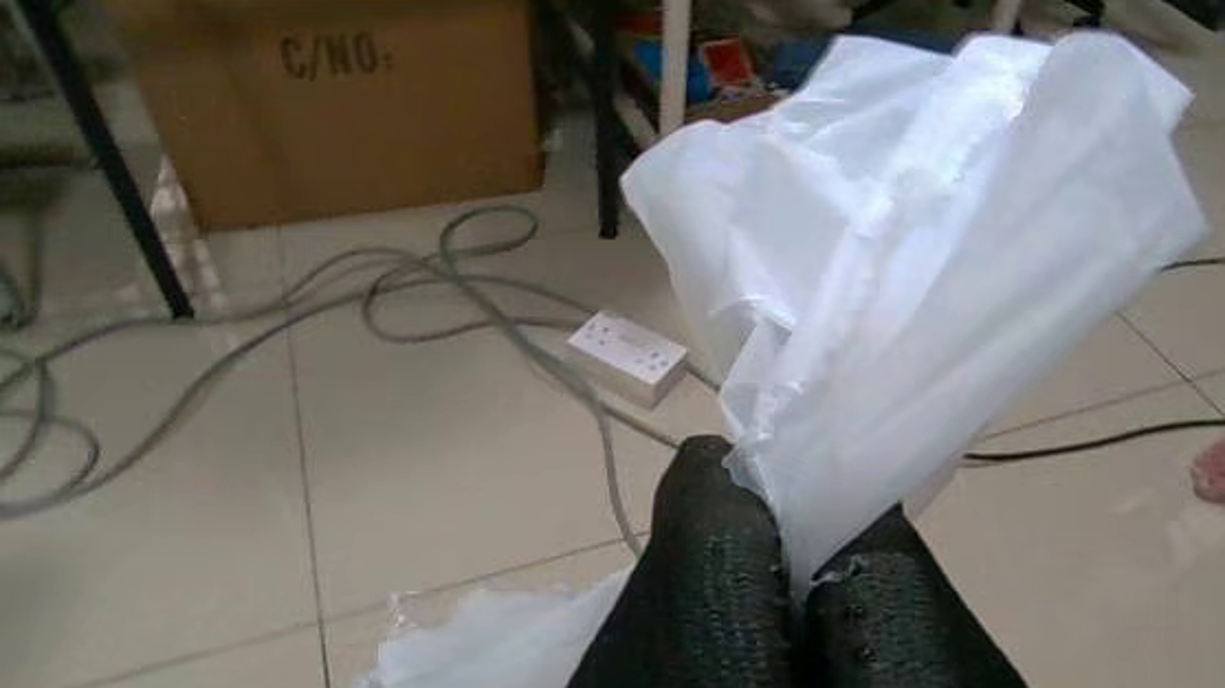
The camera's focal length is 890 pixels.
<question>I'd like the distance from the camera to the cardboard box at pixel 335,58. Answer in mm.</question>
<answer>1135mm</answer>
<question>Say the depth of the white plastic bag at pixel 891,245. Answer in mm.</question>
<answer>83mm</answer>
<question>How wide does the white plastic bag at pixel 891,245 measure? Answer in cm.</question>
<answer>4.9cm</answer>
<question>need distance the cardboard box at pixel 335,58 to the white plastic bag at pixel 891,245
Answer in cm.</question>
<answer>124.0cm</answer>
